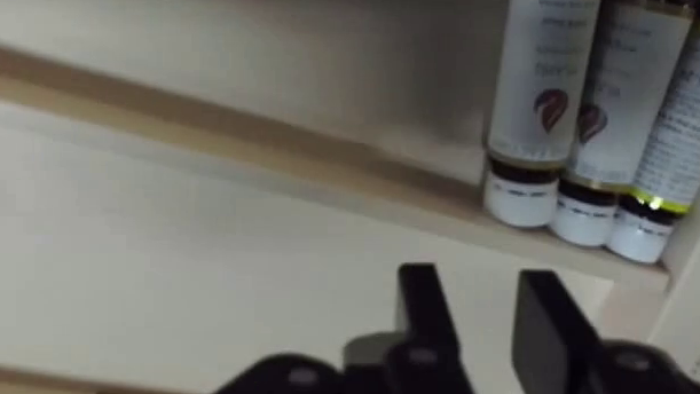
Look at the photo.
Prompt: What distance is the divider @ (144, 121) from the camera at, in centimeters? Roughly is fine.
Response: 22 cm.

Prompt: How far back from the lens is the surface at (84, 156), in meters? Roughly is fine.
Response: 0.22 m.

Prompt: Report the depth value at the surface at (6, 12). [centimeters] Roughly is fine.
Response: 20 cm.

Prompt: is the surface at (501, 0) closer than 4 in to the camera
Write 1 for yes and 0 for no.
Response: 0

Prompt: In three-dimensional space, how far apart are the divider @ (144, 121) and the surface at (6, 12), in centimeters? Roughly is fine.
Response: 4 cm.

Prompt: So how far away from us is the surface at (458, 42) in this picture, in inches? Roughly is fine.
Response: 9 in.

